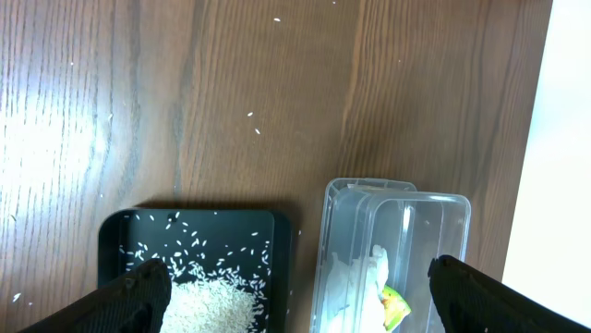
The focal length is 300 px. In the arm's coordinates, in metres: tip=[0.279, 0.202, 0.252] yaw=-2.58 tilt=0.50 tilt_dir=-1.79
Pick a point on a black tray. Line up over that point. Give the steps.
Black tray: at (224, 227)
Where the gripper would land: (214, 172)
Gap right in the image: about 0.009 m
Gap up in the image: about -0.064 m
Image right, in the arm's axes = (cos(yaw), sin(yaw)) = (cos(-2.58), sin(-2.58)) = (-0.846, -0.533)
Image up, in the arm's axes = (-sin(yaw), cos(yaw)) = (0.533, -0.846)
Move = gap right * image right + gap up * image up = 0.009 * (-0.846, -0.533) + (-0.064) * (0.533, -0.846) = (-0.042, 0.049) m
Target = tip + move = (0.279, 0.202) + (-0.042, 0.049) = (0.237, 0.251) m
Distance to move = sqrt((-0.042)^2 + 0.049^2) = 0.065 m
Lined up to begin with (within 0.02 m)? 0.065 >= 0.02, so no
